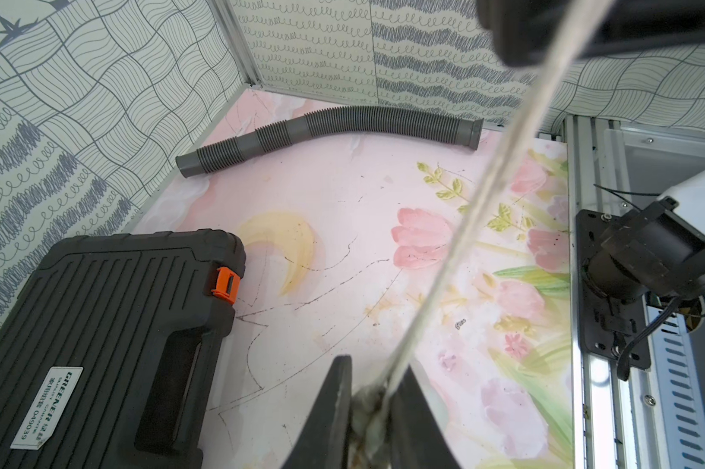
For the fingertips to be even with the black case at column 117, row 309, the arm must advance 20.7 centimetres.
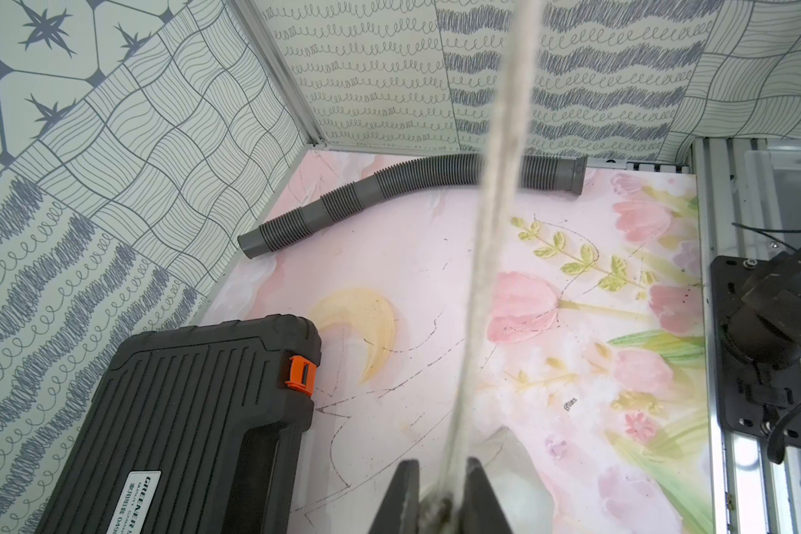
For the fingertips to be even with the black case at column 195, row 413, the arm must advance 21.7 centimetres.
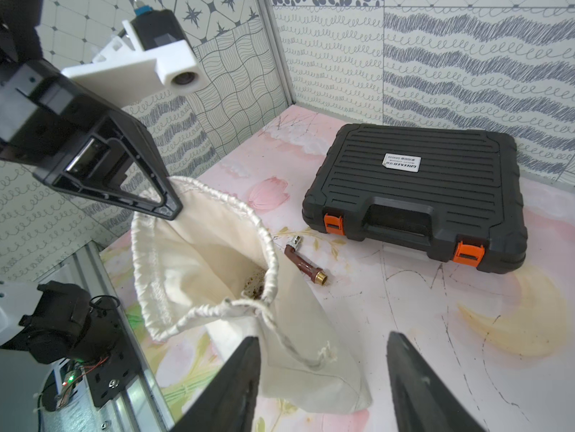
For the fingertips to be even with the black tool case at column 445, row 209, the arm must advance 29.8 centimetres.
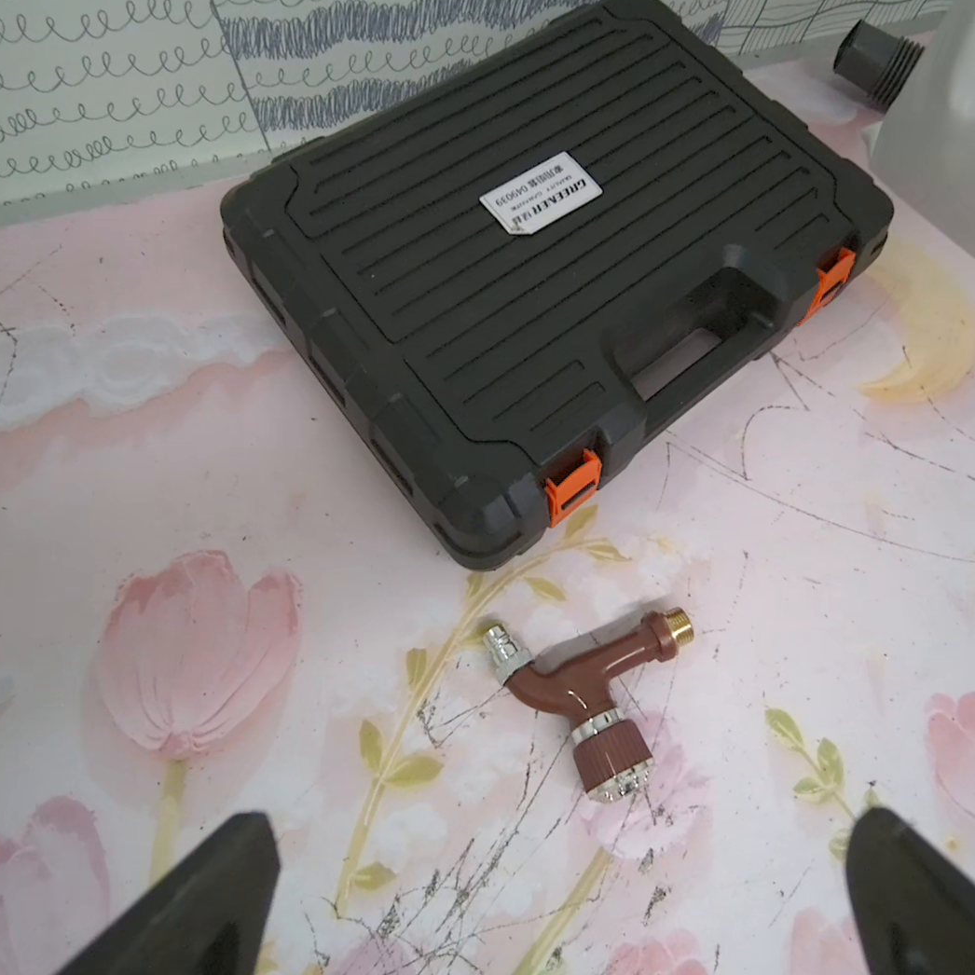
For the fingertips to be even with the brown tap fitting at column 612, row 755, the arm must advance 16.4 centimetres.
